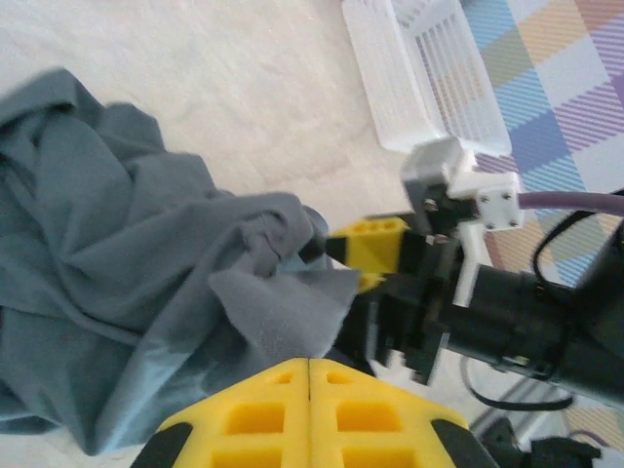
### Of the two, the basket @ (x=409, y=78) and the surface at (x=149, y=336), which is closest to the camera?
The surface at (x=149, y=336).

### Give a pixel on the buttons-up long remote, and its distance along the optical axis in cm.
Not visible.

